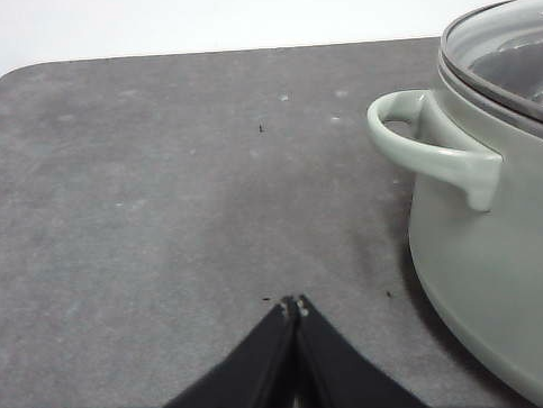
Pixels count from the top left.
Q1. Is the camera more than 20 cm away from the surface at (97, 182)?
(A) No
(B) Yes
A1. (B)

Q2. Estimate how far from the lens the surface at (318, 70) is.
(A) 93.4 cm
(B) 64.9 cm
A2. (B)

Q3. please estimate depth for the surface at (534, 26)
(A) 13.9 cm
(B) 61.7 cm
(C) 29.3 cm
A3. (C)

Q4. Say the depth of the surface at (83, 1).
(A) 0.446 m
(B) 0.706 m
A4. (B)

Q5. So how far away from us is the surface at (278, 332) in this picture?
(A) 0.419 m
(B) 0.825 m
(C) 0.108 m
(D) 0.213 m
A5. (C)

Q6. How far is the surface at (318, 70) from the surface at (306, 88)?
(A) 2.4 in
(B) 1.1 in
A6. (A)

